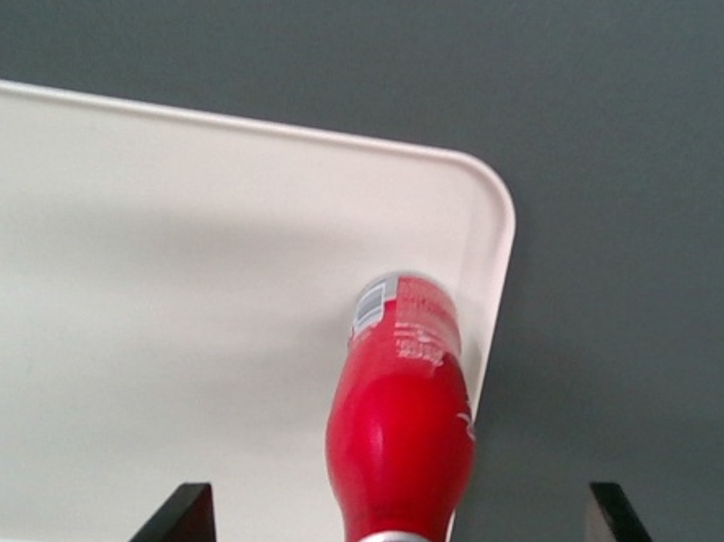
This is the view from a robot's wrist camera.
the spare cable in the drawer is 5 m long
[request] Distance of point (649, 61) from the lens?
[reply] Somewhere near 26.8 cm.
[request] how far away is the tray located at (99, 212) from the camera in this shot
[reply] Roughly 30.5 cm from the viewpoint.
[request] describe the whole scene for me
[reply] a red bottle with a silver end is near the corner of a white tray with rounded edges. the tray sits on a plain dark grey surface. two dark gripper fingertips poke in at the bottom of the view.
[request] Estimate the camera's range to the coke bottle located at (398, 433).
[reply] 19.1 cm from the camera.
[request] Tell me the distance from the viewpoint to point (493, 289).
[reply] I'd estimate 30.5 cm.
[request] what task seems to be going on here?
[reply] the gripper seems to be picking up a bottle from a tray or placing it there.
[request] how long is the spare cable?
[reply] the spare cable is 5 m long.
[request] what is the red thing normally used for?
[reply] holding a drink
